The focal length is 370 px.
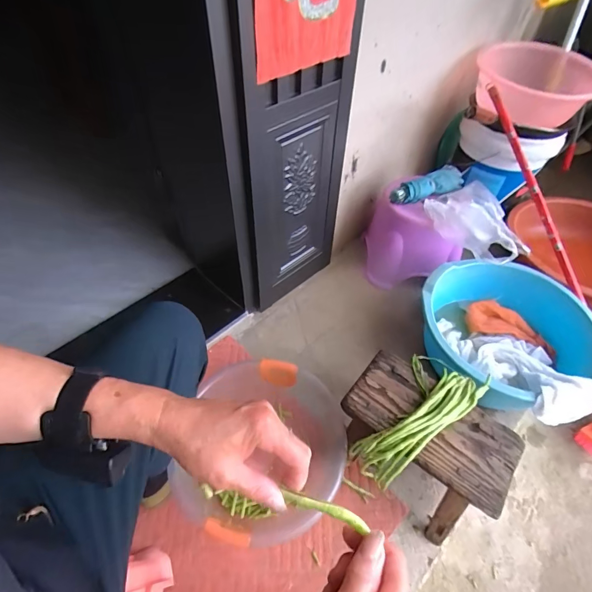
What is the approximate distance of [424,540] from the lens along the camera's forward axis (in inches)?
26.35

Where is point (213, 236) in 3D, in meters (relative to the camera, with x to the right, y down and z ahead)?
(-0.200, -0.146, 0.893)

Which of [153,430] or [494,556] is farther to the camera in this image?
[494,556]

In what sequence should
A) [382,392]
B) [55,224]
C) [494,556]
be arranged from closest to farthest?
[382,392], [494,556], [55,224]

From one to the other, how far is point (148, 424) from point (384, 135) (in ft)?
2.382

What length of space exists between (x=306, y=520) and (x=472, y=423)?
31.1 centimetres

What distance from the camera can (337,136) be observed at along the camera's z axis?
26.41 inches

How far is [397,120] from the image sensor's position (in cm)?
76.9

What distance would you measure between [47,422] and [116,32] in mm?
474

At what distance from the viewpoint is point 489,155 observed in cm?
81.9

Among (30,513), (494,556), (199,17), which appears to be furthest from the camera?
(494,556)

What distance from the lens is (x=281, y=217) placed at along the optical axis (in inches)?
28.69

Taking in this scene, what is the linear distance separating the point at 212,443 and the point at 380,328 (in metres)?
0.682

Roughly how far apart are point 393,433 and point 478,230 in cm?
47.2

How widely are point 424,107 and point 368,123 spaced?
0.186 m

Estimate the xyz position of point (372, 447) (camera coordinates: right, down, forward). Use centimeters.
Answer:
(12.3, 24.2, 58.9)

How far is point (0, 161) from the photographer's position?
822mm

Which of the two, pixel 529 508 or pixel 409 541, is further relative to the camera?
pixel 529 508

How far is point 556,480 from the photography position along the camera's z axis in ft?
2.507

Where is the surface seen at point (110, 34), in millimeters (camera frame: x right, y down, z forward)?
(-240, -340, 477)

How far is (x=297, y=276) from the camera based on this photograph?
894mm

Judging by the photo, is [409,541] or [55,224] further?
[55,224]

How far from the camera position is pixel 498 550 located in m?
0.704
